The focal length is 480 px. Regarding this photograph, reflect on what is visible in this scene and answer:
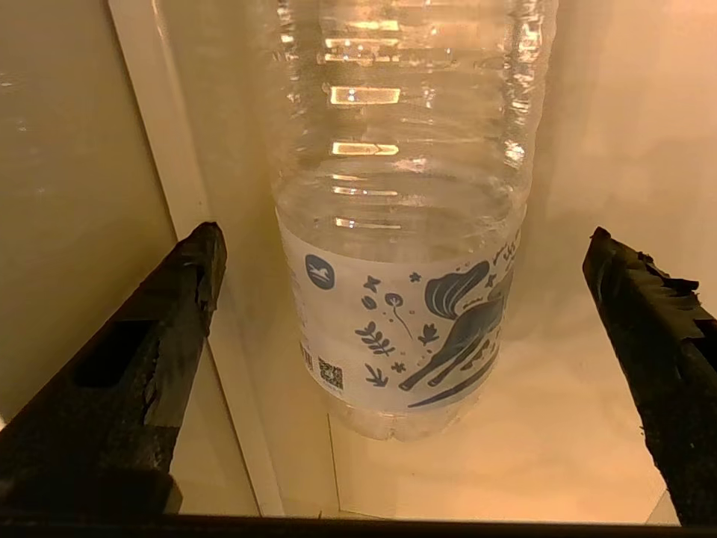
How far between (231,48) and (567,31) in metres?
0.092

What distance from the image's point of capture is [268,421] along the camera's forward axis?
0.587 feet

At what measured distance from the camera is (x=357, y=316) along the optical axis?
0.126 metres

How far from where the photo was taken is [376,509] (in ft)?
1.013

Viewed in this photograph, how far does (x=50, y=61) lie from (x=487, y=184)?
0.314 ft

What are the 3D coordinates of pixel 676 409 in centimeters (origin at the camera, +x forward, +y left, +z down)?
(8.2, -5.5, 2.4)

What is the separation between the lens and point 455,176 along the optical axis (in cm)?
12.0

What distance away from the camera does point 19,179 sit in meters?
0.083

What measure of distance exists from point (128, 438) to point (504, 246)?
9.4cm

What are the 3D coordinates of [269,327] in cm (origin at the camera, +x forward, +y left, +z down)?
(16.8, 3.1, 2.0)

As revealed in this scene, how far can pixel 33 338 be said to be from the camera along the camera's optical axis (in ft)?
0.295

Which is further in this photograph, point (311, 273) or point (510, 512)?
point (510, 512)

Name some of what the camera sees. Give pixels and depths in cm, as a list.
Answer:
- bottle (405, 224): 11.7 cm

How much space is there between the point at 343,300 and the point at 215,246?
3.5 cm

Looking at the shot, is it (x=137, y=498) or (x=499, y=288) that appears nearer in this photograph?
(x=137, y=498)

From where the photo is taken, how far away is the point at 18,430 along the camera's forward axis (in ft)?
0.210

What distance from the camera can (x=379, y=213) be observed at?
11.8 cm

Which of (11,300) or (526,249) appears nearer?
(11,300)
